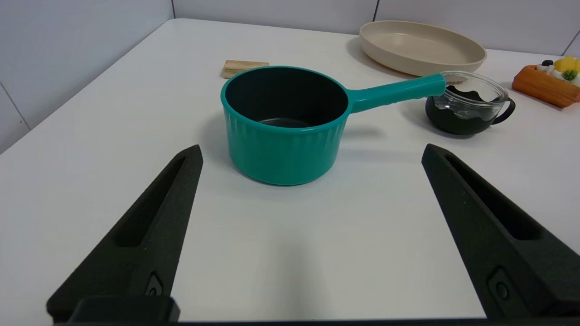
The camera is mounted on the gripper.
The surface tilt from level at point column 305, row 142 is 88°.
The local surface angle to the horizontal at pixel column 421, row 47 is 11°.
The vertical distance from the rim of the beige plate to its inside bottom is 3.0 cm.
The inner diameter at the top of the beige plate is 19.5 cm.
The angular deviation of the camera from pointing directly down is 49°.
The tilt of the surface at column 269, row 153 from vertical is 1°.
